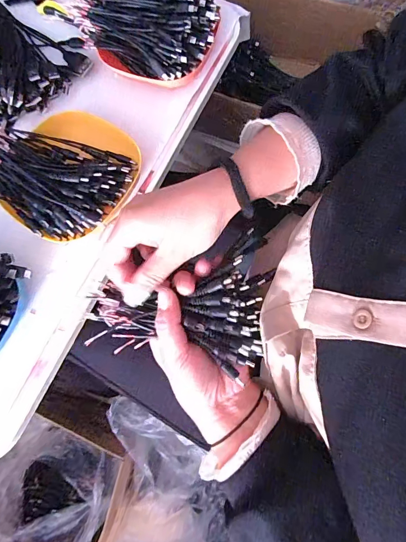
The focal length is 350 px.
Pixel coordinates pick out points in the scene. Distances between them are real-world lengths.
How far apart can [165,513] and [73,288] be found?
578 mm

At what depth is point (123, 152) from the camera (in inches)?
15.26

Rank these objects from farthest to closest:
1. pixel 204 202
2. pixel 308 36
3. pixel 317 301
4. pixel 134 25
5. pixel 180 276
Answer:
1. pixel 308 36
2. pixel 134 25
3. pixel 180 276
4. pixel 204 202
5. pixel 317 301

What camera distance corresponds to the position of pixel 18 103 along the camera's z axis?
39.5 cm

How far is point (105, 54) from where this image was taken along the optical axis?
0.387 metres

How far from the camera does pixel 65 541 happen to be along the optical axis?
2.367 feet

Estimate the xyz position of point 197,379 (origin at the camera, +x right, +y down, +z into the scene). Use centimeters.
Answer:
(-0.1, 8.1, 30.4)

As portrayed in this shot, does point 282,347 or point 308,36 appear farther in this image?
point 308,36

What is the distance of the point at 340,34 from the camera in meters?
0.635

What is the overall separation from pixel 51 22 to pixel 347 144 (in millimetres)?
428

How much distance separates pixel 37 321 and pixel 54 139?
0.650ft

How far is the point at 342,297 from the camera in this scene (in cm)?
21.6

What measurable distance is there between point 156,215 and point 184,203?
24 mm

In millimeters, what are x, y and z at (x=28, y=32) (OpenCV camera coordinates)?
(-230, -325, 440)

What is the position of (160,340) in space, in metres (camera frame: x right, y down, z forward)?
(-0.032, 0.053, 0.319)

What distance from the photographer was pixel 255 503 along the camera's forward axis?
287 mm

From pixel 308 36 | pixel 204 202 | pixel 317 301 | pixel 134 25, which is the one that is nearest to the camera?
pixel 317 301

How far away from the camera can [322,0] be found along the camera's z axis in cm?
58.1

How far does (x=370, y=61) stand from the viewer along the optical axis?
0.838 feet

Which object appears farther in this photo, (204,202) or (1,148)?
(1,148)

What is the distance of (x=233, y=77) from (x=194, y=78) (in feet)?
0.959

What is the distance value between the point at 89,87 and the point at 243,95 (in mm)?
326
